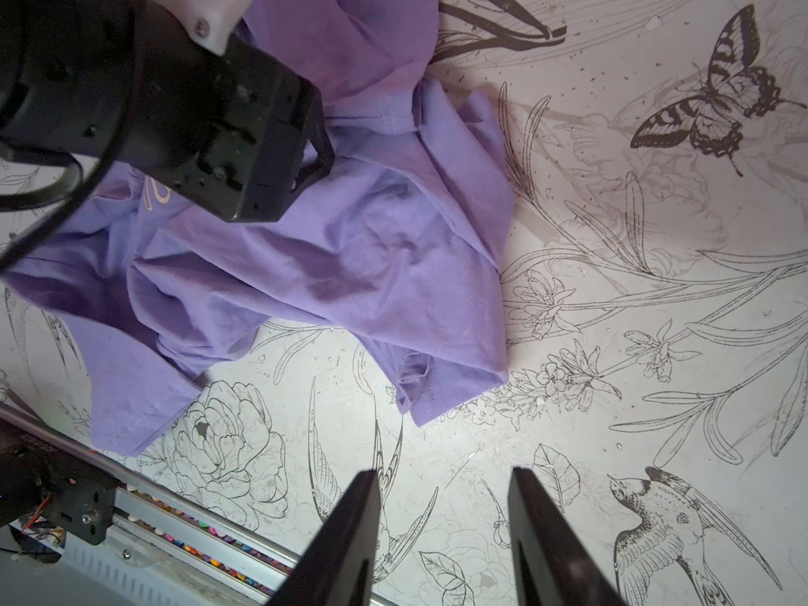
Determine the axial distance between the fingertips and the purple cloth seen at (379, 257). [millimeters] ~162 millimeters
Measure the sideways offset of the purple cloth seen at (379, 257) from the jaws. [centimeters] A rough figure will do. Left 5 centimeters
